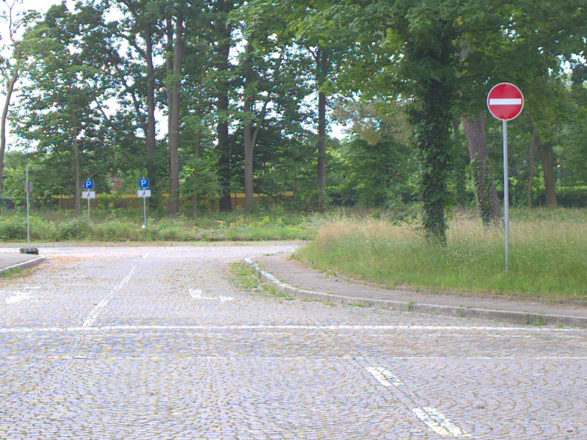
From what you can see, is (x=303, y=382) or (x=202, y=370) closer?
(x=303, y=382)

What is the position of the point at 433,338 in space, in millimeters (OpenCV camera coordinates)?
(1597, 1349, 18217)

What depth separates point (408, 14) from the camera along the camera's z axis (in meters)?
27.8

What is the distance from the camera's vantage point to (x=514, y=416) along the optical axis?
11.4 meters

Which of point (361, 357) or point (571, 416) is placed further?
point (361, 357)

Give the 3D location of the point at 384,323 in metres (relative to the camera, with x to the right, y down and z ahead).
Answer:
(1.17, 1.32, 20.46)

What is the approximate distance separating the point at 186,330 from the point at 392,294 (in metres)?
7.63

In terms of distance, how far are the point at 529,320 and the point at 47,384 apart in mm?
10338

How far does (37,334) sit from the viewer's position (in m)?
18.5

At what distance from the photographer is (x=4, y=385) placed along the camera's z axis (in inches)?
506

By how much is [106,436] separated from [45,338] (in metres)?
7.73

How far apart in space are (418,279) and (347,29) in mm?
4450

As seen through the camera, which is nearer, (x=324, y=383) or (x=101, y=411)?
(x=101, y=411)

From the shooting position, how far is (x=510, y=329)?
19.7 metres

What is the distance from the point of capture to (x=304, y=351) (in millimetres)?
16405

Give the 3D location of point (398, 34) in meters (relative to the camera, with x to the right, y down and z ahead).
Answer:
(1.83, -3.23, 27.88)

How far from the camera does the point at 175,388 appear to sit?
12818mm

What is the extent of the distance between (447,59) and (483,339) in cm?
1241

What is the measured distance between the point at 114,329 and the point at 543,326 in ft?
18.6

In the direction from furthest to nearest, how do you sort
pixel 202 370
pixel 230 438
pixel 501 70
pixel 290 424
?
pixel 501 70, pixel 202 370, pixel 290 424, pixel 230 438

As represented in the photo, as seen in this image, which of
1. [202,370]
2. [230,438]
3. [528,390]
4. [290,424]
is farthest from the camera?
[202,370]

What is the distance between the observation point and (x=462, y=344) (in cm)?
1758

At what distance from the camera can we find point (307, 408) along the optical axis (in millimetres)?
11649
